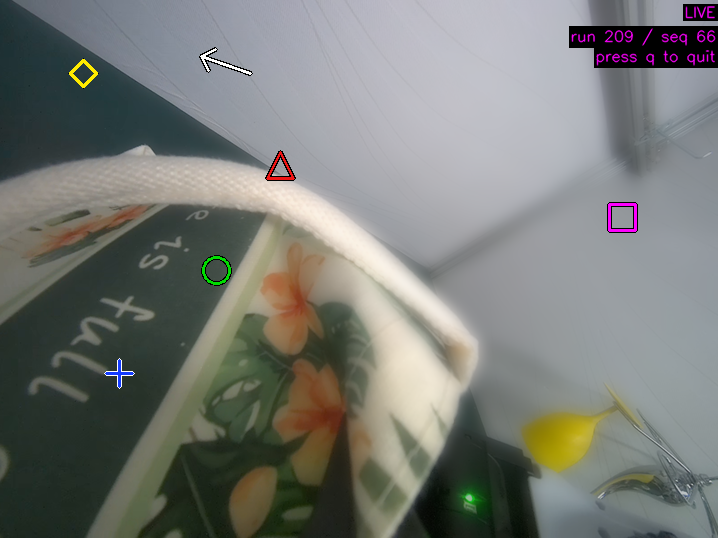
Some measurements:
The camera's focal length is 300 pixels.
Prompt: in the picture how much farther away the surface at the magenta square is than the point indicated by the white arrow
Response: 30.1 cm

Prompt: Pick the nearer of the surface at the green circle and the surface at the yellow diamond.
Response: the surface at the green circle

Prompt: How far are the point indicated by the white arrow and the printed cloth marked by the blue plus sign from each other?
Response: 47.4 cm

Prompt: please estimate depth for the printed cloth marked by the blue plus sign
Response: 8.9 cm

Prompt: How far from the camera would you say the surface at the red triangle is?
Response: 57.8 cm

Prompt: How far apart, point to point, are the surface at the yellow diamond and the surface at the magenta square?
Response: 103.5 cm

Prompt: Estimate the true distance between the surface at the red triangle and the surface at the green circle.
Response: 51.7 cm

